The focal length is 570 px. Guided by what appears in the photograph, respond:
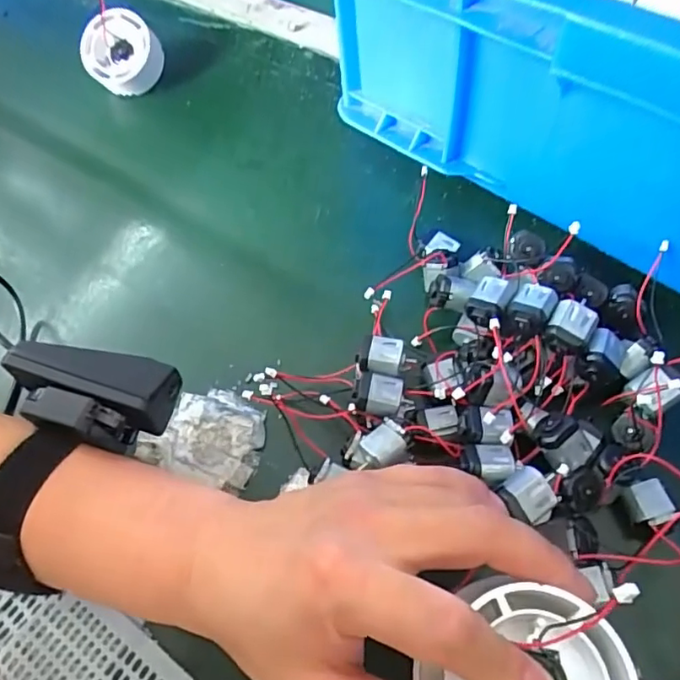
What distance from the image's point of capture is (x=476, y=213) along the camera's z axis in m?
0.345

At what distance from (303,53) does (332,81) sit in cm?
4.5

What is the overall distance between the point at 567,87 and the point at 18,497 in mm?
283

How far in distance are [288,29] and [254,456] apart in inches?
13.51

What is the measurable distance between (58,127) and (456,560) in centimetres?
46.0

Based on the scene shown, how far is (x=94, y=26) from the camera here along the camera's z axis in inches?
16.61

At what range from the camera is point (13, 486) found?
0.224 metres

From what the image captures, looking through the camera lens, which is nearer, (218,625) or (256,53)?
(218,625)

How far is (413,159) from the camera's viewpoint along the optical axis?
0.347 meters

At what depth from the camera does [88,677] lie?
24.8cm

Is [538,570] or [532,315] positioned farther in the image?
[532,315]

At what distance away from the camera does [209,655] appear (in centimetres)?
25.1

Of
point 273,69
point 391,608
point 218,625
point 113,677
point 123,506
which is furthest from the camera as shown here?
point 273,69

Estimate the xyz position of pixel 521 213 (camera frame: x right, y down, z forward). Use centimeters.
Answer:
(10.5, -7.3, 33.0)

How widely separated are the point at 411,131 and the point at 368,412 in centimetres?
18.1

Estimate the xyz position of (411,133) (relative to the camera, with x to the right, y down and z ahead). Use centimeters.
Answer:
(4.4, -12.7, 35.2)

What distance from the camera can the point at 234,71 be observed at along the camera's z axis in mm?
441

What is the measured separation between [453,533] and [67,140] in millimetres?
441

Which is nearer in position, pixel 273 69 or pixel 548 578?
pixel 548 578

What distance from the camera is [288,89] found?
1.437 feet

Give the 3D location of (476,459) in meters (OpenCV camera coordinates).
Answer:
(0.060, 0.052, 0.251)

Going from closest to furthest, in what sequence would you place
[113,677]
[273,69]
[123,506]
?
[123,506] < [113,677] < [273,69]

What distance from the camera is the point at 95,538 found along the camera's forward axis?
0.214m
